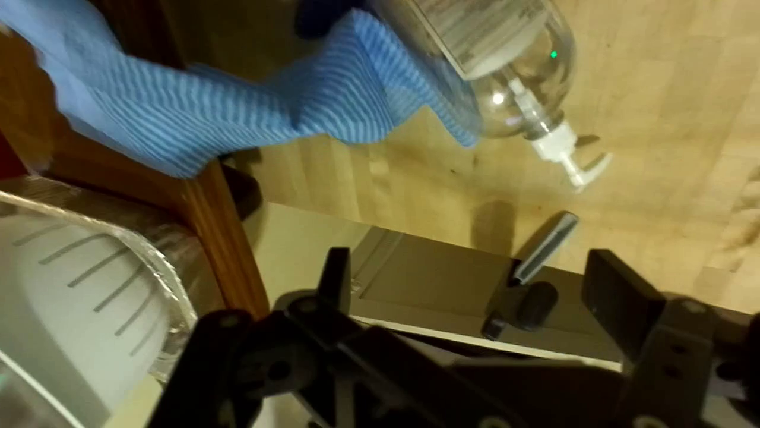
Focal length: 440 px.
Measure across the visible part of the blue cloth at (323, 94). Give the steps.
Physical size: about 31.8 cm
Edges: (55, 86), (473, 100)
Size in pixels = sqrt((473 - 55)^2 + (100 - 86)^2) = 418 px
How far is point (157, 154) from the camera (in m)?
0.328
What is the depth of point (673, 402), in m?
0.075
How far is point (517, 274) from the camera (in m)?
0.462
